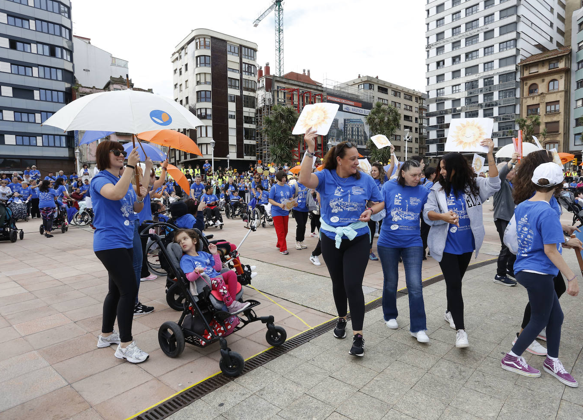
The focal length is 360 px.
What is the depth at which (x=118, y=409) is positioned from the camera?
2649mm

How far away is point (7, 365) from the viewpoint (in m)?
3.30

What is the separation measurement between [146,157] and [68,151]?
49.4 metres

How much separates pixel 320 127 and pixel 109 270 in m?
2.25

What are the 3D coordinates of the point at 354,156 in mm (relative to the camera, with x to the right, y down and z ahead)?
(584, -491, 3327)

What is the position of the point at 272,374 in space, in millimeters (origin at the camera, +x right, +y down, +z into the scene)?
(-159, 1410, 3089)

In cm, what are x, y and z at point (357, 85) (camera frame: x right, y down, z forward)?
(1370, -2576, 7450)

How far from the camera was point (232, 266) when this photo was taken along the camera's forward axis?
500 cm

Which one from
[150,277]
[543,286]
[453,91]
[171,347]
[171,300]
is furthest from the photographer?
[453,91]

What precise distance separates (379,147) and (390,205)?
2.56 meters

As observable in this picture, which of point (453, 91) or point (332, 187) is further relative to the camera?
point (453, 91)

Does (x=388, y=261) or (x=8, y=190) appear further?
(x=8, y=190)

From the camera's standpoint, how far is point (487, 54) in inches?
2231

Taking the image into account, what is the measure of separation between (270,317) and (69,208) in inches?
528

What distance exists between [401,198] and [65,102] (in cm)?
5334

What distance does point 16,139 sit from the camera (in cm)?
4234

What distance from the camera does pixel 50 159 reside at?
4423cm

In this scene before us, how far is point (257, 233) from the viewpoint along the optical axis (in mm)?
11630

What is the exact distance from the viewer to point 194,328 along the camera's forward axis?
3.40 m

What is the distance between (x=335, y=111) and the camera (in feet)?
10.3

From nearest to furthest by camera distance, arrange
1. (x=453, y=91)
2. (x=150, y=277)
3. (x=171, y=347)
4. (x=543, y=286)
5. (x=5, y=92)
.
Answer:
1. (x=543, y=286)
2. (x=171, y=347)
3. (x=150, y=277)
4. (x=5, y=92)
5. (x=453, y=91)

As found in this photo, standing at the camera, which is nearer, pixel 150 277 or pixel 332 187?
pixel 332 187

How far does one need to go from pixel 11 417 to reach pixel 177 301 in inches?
84.8
